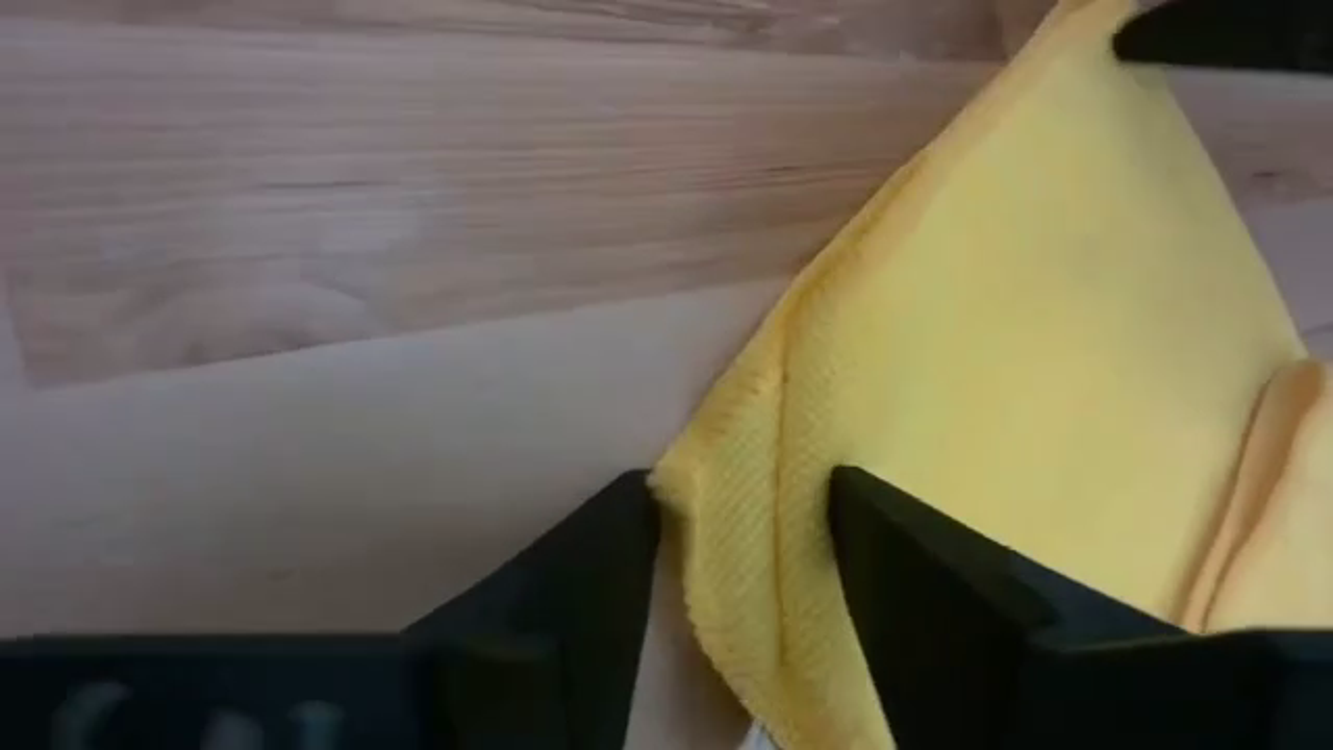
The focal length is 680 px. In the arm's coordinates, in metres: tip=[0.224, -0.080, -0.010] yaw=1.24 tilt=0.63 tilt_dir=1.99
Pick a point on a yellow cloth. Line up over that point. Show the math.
Yellow cloth: at (1021, 351)
Where the gripper would land: (734, 500)
Offset right in the picture ~ 0.072 m
Offset up in the picture ~ 0.028 m
Picture right, in the arm's axes = (cos(yaw), sin(yaw)) = (cos(1.24), sin(1.24)) = (0.325, 0.946)
Picture up, in the arm's axes = (-sin(yaw), cos(yaw)) = (-0.946, 0.325)
Move = offset right * picture right + offset up * picture up = 0.072 * (0.325, 0.946) + 0.028 * (-0.946, 0.325) = (-0.003, 0.077) m
Target = tip + move = (0.224, -0.080) + (-0.003, 0.077) = (0.221, -0.003) m
Length of the move = sqrt((-0.003)**2 + 0.077**2) = 0.077 m
Lined up already (within 0.02 m)? 0.077 >= 0.02, so no
